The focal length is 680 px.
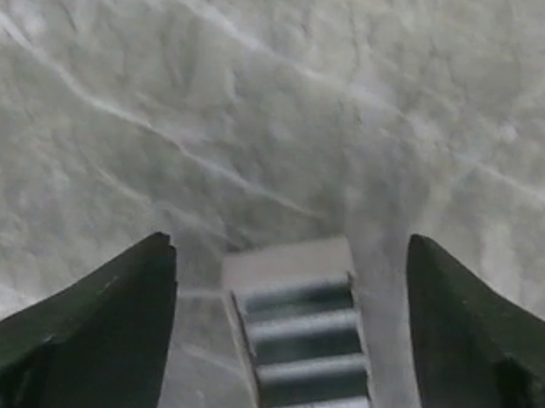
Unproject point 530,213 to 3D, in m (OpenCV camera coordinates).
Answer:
(0.060, 0.002, 0.156)

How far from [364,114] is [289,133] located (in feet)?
0.06

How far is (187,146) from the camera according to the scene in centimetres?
15.1

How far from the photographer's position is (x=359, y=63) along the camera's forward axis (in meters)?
0.14

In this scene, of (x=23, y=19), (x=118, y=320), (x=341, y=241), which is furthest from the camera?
(x=341, y=241)

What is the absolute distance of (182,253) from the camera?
164mm

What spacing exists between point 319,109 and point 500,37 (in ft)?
0.13

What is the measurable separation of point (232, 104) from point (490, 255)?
0.07 metres

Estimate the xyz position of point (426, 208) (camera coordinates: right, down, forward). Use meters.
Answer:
(0.036, 0.001, 0.157)

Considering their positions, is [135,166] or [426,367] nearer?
[426,367]

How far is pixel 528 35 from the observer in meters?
0.14

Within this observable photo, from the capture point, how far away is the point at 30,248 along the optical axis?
0.538ft

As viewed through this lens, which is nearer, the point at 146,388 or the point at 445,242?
the point at 146,388

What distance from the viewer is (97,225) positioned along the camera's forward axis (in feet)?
0.53

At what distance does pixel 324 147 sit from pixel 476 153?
0.03 m

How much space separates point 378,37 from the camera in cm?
13.8

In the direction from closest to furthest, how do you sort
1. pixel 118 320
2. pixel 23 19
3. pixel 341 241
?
pixel 118 320 → pixel 23 19 → pixel 341 241

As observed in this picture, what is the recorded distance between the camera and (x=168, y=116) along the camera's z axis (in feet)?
0.48

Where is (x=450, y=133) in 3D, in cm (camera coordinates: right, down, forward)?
(3.9, -1.5, 14.8)

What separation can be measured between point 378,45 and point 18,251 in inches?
3.78

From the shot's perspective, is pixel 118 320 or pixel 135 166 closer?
pixel 118 320

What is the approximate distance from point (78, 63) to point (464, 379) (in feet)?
0.33

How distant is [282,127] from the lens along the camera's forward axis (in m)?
0.15
